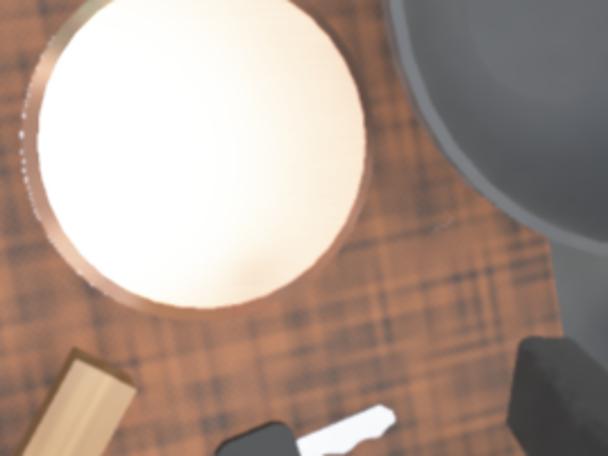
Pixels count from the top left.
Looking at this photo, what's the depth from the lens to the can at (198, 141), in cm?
20.3
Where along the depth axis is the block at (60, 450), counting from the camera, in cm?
21.7
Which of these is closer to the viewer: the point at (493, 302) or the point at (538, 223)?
point at (538, 223)
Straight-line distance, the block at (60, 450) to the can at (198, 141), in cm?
8.5
